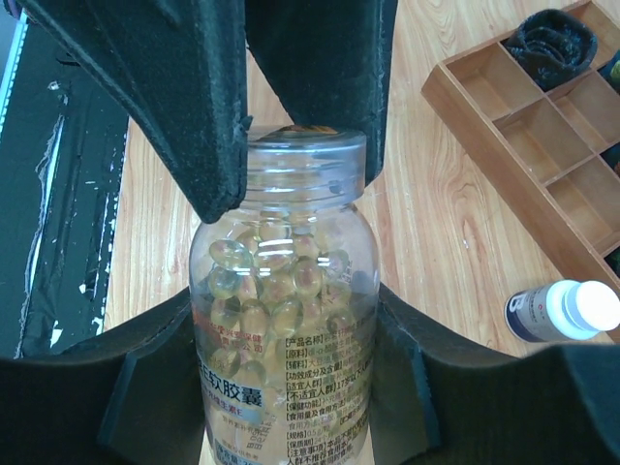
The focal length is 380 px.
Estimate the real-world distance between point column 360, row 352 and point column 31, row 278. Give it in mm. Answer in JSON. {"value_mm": 348}
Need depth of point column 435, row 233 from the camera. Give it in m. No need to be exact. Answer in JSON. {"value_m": 0.39}
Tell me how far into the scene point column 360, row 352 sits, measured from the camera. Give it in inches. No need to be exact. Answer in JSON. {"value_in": 4}
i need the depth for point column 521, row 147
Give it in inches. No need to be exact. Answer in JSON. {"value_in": 17}
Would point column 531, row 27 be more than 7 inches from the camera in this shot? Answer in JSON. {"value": true}
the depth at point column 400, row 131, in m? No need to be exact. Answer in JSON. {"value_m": 0.43}
